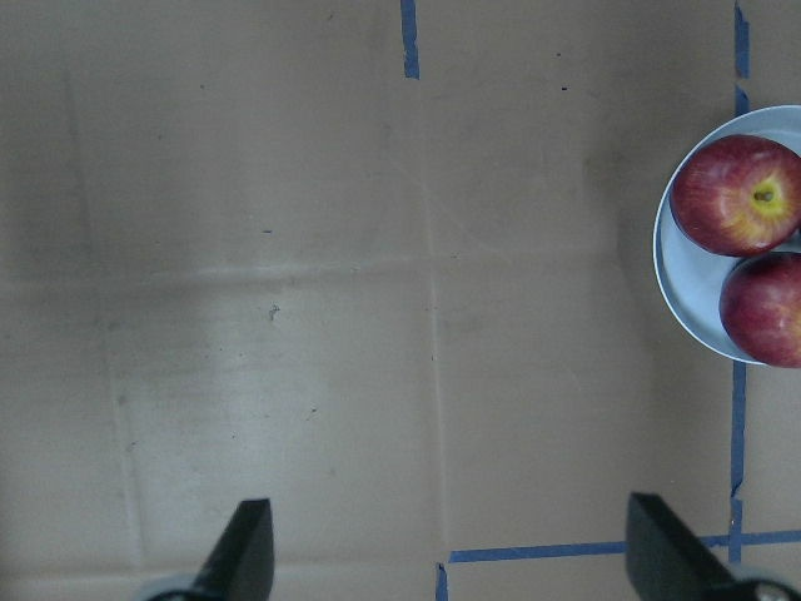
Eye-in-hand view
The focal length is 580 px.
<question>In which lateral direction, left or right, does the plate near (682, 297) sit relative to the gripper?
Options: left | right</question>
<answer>right</answer>
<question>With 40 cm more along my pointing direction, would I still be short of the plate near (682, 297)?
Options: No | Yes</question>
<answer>No</answer>
